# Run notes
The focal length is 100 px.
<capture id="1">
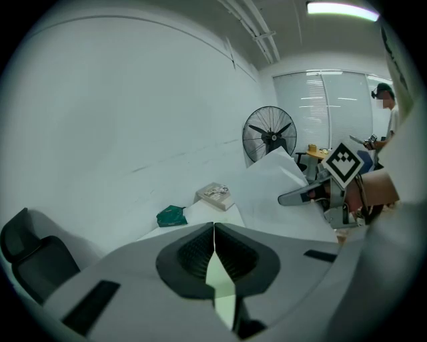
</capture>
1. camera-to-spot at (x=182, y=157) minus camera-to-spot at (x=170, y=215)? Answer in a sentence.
Taking the spot at (x=170, y=215) as the reference, the spot at (x=182, y=157) is farther away by 0.155 meters.
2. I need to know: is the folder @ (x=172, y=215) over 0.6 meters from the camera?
No.
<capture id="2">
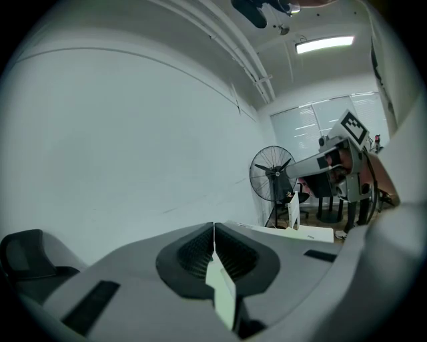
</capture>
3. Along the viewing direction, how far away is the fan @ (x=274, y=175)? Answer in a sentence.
The fan @ (x=274, y=175) has a depth from the camera of 1.307 meters.
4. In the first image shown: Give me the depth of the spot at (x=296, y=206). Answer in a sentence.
The camera's distance to the spot at (x=296, y=206) comes out to 0.190 meters.
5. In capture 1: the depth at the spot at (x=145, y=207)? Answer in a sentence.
The spot at (x=145, y=207) appears at a camera distance of 0.456 meters.
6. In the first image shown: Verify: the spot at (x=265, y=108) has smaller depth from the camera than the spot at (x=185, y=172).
No.
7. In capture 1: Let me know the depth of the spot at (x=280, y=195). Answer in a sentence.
From the look of it, the spot at (x=280, y=195) is 0.216 meters from the camera.
